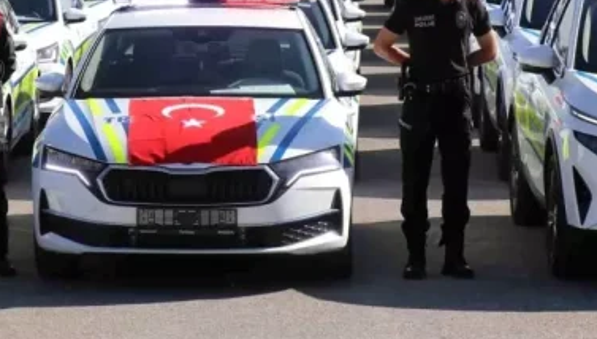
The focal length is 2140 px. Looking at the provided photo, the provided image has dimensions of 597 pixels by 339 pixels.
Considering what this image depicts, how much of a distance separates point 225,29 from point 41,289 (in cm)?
214

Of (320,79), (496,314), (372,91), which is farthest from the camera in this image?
(372,91)

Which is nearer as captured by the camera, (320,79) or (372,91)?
(320,79)

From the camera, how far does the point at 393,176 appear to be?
15728mm

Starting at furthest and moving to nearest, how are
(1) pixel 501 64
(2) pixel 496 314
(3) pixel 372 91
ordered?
(3) pixel 372 91, (1) pixel 501 64, (2) pixel 496 314

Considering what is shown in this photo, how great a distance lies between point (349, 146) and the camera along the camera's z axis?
435 inches

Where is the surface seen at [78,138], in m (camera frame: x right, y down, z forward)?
(-1.10, -0.15, 10.65)

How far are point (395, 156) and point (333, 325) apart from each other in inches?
296

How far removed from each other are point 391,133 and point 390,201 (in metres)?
4.56

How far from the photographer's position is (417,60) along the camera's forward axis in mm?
10927

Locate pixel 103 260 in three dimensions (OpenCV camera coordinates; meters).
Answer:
(-1.03, 0.48, 11.26)

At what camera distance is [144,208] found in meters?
10.4

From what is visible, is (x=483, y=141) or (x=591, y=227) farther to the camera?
(x=483, y=141)

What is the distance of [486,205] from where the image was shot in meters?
14.1

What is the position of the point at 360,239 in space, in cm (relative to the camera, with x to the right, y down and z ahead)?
(36, 41, 1244)

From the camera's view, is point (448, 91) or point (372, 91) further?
point (372, 91)

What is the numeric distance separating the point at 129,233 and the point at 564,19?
332 centimetres

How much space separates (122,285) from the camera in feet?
35.3

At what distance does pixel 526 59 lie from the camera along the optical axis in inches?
455

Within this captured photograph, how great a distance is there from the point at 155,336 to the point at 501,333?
1512 mm

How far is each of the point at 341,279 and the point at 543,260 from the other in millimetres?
1291

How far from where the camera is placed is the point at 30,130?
660 inches

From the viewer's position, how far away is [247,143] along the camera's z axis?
34.7ft
